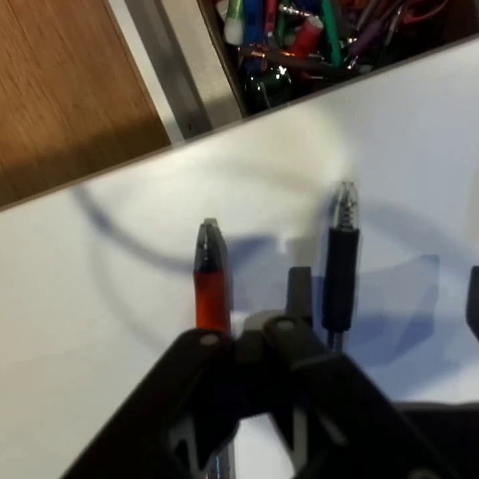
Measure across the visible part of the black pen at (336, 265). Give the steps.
Physical size ≈ 1.1 cm
Edge pixels: (325, 264), (357, 267)
Size in the image = √((357 - 325)² + (267 - 264)²) = 32 px
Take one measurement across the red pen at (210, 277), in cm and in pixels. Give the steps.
Physical size ≈ 1.2 cm
Edge pixels: (194, 278), (229, 276)
Size in the image = √((229 - 194)² + (278 - 276)²) = 35 px
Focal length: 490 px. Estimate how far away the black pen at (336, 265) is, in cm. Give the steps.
Depth = focal length × physical size / size in the image = 490 × 1.1 / 32 = 16.8 cm
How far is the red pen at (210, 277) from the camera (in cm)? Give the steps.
Depth = focal length × physical size / size in the image = 490 × 1.2 / 35 = 16.8 cm
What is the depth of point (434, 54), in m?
0.162
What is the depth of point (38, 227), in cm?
16.5
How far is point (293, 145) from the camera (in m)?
0.166
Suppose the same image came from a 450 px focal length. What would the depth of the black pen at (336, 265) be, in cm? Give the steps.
Depth = focal length × physical size / size in the image = 450 × 1.1 / 32 = 15.5 cm
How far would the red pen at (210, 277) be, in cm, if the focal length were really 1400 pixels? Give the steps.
Depth = focal length × physical size / size in the image = 1400 × 1.2 / 35 = 48.0 cm
